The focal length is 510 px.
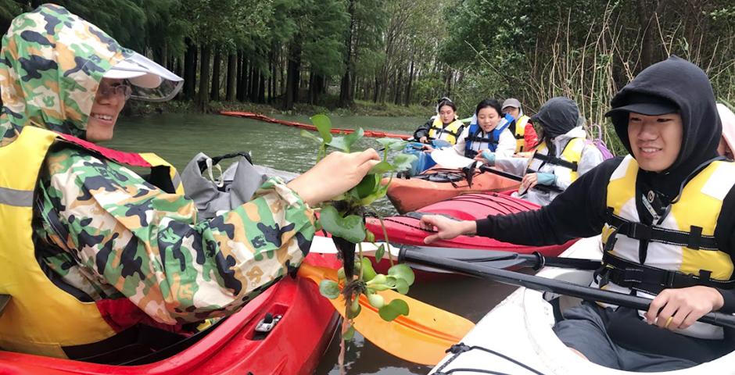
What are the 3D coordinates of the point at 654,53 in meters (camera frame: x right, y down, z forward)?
(4.98, -2.32, 8.78)

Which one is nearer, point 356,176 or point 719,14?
point 356,176

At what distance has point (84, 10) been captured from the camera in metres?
10.4

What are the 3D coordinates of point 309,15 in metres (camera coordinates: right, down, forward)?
(-2.89, -8.54, 25.12)

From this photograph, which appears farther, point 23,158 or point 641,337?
point 641,337

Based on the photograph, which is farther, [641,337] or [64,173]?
[641,337]

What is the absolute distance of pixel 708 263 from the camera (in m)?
1.82

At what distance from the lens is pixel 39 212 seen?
50.6 inches

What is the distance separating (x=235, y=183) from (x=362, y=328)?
1.32 metres

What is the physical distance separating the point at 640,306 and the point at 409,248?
101cm

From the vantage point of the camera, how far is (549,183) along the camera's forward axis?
179 inches

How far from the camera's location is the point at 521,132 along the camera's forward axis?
7.31 metres

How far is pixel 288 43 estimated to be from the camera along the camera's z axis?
86.1ft

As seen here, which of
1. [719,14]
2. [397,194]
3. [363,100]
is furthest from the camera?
[363,100]

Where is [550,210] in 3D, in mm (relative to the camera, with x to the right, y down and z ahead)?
(852, 107, 2355)

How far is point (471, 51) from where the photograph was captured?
15.6m

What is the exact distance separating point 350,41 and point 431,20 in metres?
8.65

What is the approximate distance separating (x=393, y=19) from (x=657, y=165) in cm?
3739

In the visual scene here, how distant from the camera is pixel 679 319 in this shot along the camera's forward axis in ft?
5.34

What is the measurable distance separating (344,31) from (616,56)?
20.2 meters

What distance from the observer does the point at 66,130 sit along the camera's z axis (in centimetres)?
143

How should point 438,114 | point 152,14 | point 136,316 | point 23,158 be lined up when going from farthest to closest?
point 152,14, point 438,114, point 136,316, point 23,158

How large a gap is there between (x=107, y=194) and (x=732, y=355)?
193 cm
